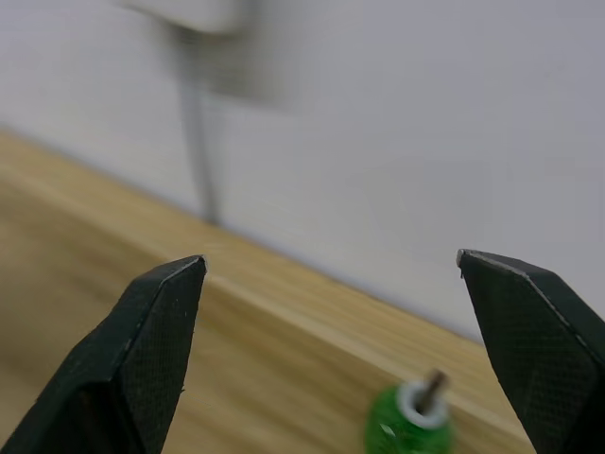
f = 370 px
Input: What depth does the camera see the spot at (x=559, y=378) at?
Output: Around 0.065 m.
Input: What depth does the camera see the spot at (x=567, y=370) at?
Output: Around 0.063 m.
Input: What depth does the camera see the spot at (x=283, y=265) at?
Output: Around 0.324 m.
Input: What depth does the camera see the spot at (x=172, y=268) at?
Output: Around 0.089 m.
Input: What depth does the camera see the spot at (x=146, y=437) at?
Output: Around 0.065 m.
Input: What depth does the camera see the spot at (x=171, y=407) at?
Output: Around 0.076 m.
